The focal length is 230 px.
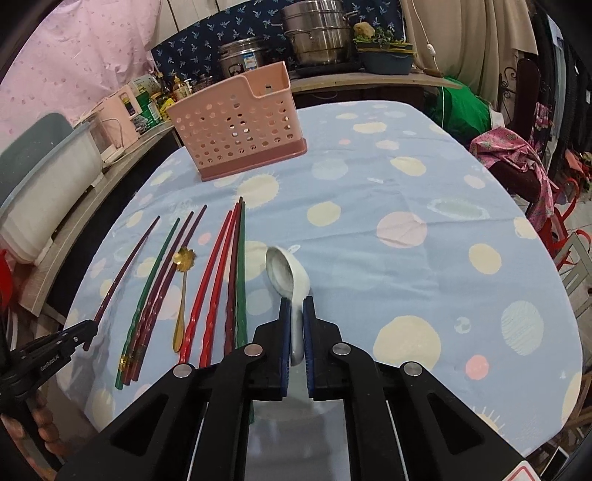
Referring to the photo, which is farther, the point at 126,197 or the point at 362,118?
the point at 126,197

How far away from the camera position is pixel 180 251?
23.4cm

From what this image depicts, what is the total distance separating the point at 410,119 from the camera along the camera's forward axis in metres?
0.356

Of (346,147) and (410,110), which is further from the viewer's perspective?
(410,110)

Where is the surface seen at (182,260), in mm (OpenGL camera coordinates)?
(-123, -13, -225)

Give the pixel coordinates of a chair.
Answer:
(517, 177)

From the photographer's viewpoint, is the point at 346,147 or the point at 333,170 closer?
the point at 333,170

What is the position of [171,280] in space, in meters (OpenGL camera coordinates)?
(-0.137, -0.035, -0.222)

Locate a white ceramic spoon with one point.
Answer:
[286, 272]

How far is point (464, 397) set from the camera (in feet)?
0.309

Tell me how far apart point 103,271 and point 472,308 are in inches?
18.46

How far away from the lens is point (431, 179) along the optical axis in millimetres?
228

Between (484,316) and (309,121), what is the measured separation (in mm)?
448

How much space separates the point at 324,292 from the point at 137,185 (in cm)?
77.4

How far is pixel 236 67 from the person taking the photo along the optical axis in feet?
2.464

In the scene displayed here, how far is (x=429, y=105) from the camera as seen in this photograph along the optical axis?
72.7 centimetres

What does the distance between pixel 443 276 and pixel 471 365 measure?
7.4 centimetres

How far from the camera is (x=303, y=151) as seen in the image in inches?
12.79

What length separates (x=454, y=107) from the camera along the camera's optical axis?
0.646m
